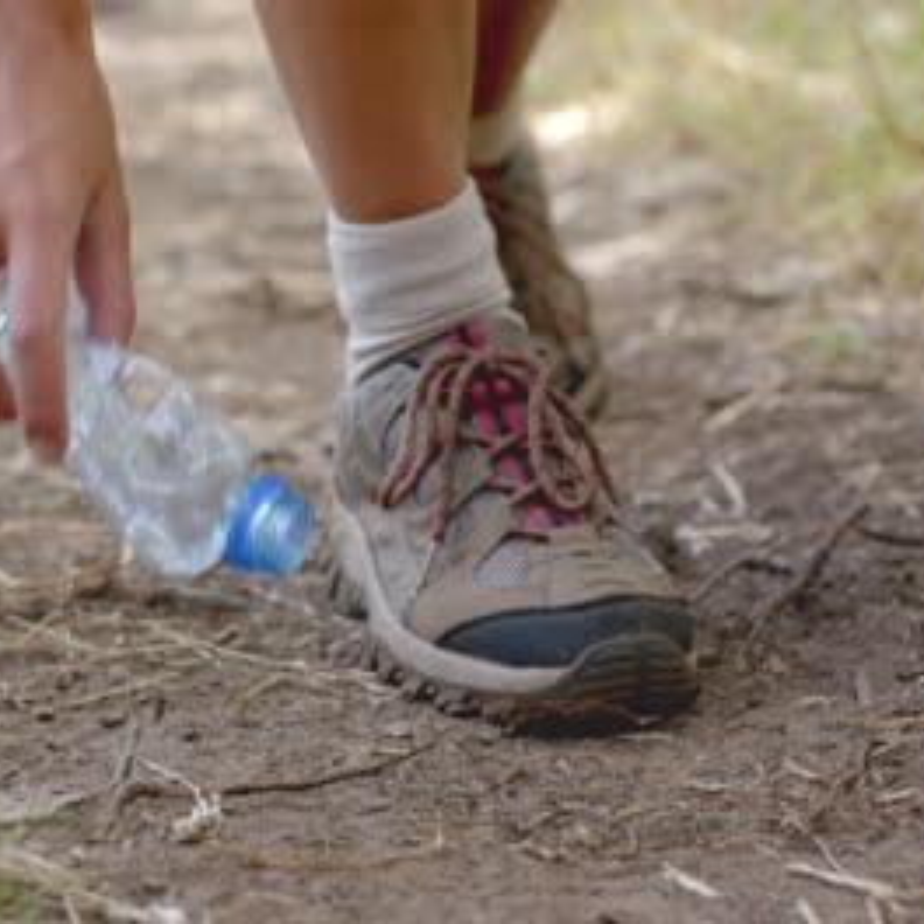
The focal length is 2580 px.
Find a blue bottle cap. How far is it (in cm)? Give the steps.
Pixel: (271, 530)
Endpoints: (260, 572), (281, 481)
Apparent span = sqrt((281 - 260)**2 + (572 - 481)**2) = 93 px
Physical span ~ 3.2 cm
Depth = focal length * physical span / apparent span = 2580 * 3.2 / 93 = 88.8 cm
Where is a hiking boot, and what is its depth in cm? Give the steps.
Pixel: (498, 544)
Endpoints: (383, 369), (621, 722)
Apparent span = sqrt((621 - 383)**2 + (722 - 369)**2) = 426 px
Physical span ~ 13.8 cm
Depth = focal length * physical span / apparent span = 2580 * 13.8 / 426 = 83.6 cm
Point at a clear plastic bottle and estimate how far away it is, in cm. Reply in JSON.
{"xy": [169, 463], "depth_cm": 96.9}
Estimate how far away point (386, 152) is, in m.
0.817
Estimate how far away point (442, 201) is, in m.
0.838
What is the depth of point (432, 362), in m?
0.849
